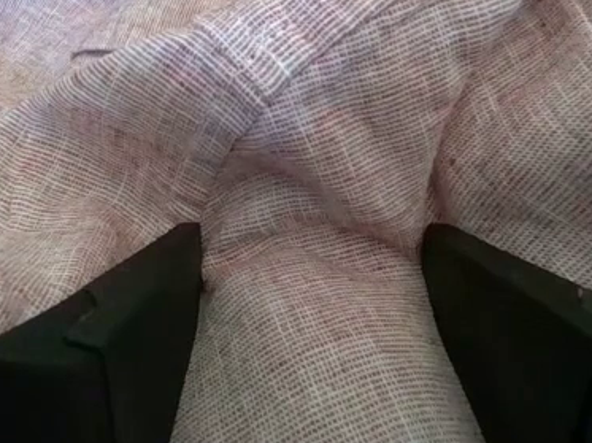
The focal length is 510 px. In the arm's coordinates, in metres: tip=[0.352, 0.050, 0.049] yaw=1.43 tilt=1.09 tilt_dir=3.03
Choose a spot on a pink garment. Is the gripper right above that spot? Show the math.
Pink garment: pixel (318, 324)
Spot straight below the gripper: (320, 252)
Offset right in the picture ≈ -0.001 m
Offset up in the picture ≈ -0.019 m
Picture right, in the arm's axes = (cos(yaw), sin(yaw)) = (cos(1.43), sin(1.43)) = (0.140, 0.990)
Picture up, in the arm's axes = (-sin(yaw), cos(yaw)) = (-0.990, 0.140)
Move = offset right × picture right + offset up × picture up = -0.001 × (0.140, 0.990) + (-0.019) × (-0.990, 0.140) = (0.019, -0.004) m
Goal = tip + move = (0.352, 0.050) + (0.019, -0.004) = (0.371, 0.046) m
Length of the move = √(0.019² + (-0.004)²) = 0.019 m
Lined up (within 0.02 m)? 0.019 < 0.02, so yes
